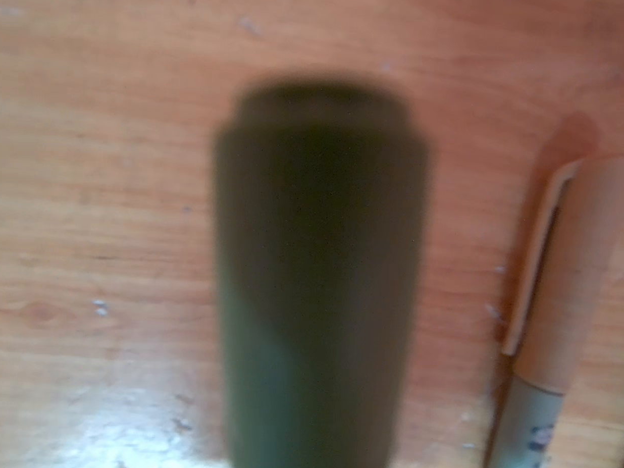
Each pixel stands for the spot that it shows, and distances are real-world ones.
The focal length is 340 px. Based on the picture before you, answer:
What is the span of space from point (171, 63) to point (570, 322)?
4.79 inches

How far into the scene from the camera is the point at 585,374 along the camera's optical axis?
0.328ft

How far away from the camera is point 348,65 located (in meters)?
0.089

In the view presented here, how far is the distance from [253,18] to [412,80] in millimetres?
43

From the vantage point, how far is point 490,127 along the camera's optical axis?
93 mm

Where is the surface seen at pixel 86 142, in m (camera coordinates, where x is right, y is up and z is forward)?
(-0.057, 0.022, 0.085)

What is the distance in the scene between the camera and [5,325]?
8.7 centimetres

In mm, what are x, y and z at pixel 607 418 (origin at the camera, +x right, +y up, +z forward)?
(88, -52, 103)

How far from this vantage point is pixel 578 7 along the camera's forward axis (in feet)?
0.303

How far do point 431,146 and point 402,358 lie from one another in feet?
0.177

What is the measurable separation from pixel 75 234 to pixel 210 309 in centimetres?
3.9

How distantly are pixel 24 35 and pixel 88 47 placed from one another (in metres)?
0.015

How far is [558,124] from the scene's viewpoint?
9.4 centimetres

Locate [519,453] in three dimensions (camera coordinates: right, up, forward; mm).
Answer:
(56, -56, 92)

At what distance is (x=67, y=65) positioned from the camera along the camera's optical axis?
83mm

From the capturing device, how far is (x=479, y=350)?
98 mm

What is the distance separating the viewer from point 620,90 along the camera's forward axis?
9.5cm

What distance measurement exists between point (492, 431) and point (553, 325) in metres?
0.034
